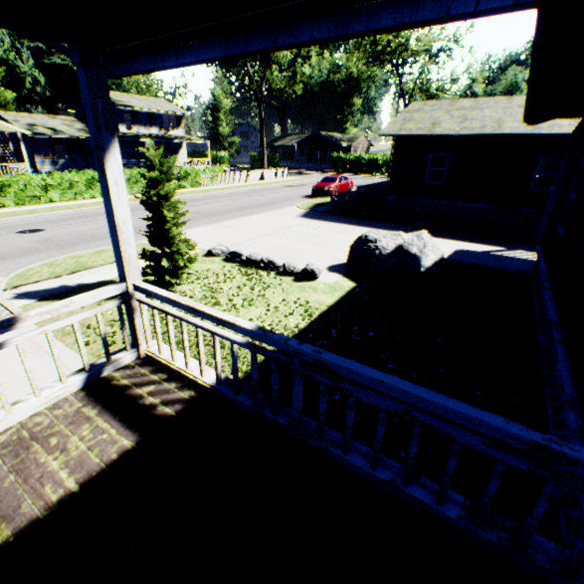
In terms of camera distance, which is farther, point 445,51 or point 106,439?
point 445,51

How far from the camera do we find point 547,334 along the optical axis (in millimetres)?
6003

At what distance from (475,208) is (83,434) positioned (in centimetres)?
1996

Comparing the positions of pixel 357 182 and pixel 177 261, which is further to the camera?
pixel 357 182

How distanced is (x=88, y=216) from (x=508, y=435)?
2060 cm

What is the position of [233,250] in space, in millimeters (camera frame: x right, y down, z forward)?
(-2091, -1492, 11237)

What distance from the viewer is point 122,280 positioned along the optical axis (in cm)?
390

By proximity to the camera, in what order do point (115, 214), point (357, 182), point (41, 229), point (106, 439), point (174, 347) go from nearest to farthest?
1. point (106, 439)
2. point (115, 214)
3. point (174, 347)
4. point (41, 229)
5. point (357, 182)

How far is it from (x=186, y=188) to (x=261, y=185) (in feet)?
24.7

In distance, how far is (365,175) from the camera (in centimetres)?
4912

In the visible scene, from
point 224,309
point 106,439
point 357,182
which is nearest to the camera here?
point 106,439

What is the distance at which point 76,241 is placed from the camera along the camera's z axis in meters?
12.8

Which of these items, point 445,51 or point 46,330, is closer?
point 46,330

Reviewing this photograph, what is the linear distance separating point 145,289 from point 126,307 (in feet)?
1.86

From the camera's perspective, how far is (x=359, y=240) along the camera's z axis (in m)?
10.3

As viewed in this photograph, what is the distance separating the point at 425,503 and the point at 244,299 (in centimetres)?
630

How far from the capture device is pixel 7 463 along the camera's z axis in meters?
2.82

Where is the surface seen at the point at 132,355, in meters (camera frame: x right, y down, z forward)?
(-2.13, 0.85, 4.21)

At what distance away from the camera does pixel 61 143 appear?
34.4 m

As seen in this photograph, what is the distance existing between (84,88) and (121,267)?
6.12 feet

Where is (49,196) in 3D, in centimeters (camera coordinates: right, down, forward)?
(-1577, -621, 2021)

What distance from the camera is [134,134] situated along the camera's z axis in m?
38.7

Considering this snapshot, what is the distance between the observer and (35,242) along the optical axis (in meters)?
12.6
